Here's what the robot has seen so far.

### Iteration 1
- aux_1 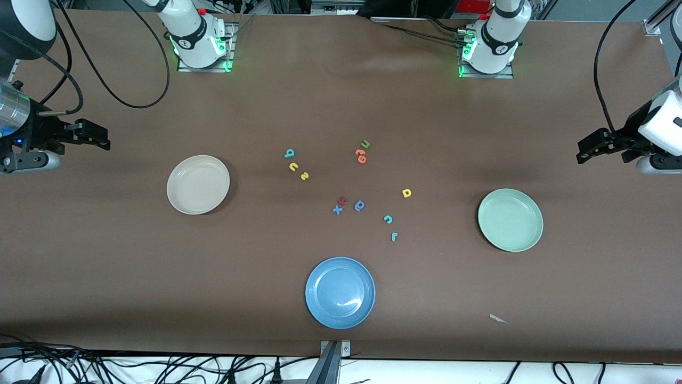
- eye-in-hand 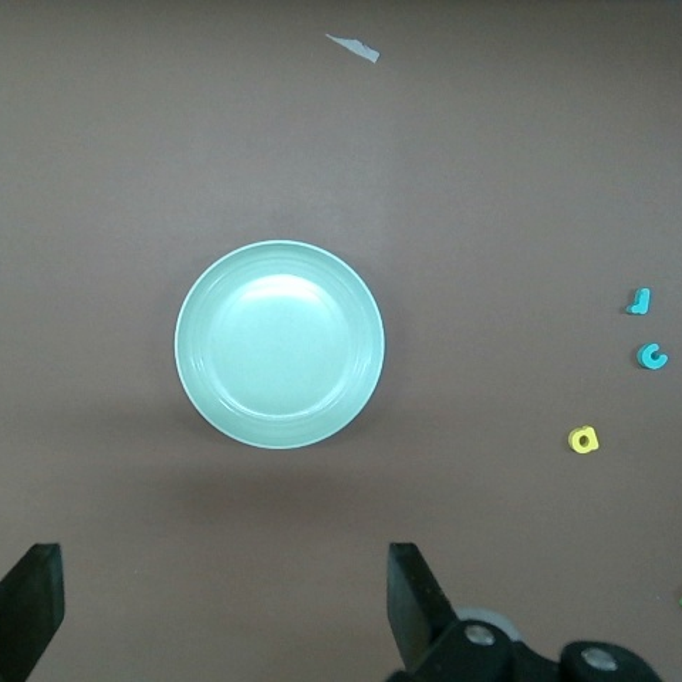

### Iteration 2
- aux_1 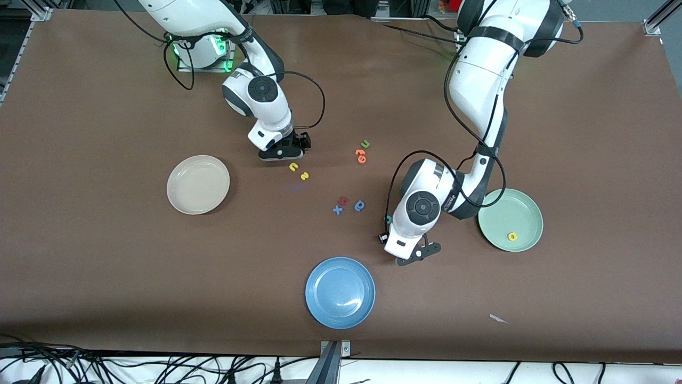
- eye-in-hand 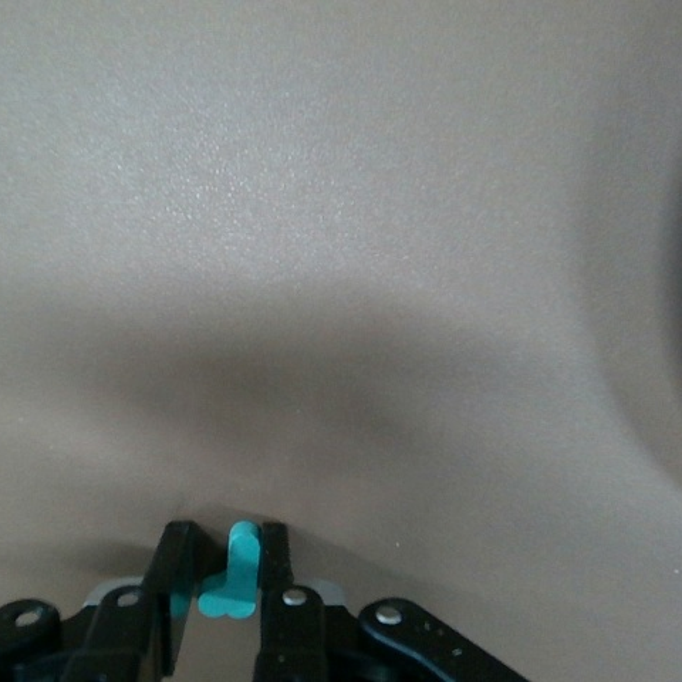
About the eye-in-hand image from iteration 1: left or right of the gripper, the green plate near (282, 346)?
Right.

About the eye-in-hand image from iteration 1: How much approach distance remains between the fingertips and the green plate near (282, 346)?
38.0 cm.

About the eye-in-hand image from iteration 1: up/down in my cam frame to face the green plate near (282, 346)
Up.

